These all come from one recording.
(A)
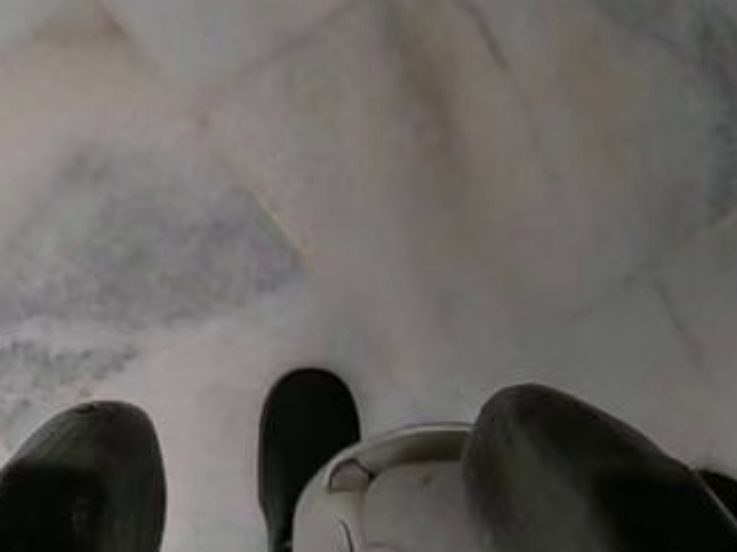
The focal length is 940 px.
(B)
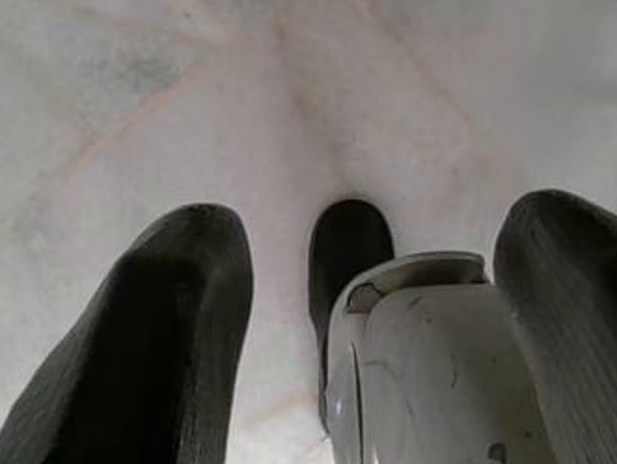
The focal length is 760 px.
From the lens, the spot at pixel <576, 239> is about 3 inches away.
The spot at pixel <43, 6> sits 26 inches from the camera.
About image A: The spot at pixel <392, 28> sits 28 inches from the camera.
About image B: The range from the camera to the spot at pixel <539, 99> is 26 inches.
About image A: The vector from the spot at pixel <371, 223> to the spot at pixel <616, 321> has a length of 8 inches.
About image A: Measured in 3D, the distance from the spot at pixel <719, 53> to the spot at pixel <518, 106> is 6 inches.
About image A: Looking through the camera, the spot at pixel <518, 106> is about 28 inches away.
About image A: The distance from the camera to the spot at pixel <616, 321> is 28 inches.
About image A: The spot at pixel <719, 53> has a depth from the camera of 30 inches.
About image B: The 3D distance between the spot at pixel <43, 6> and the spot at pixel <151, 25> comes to 4 inches.
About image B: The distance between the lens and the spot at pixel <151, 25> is 26 inches.
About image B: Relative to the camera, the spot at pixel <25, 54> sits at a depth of 26 inches.
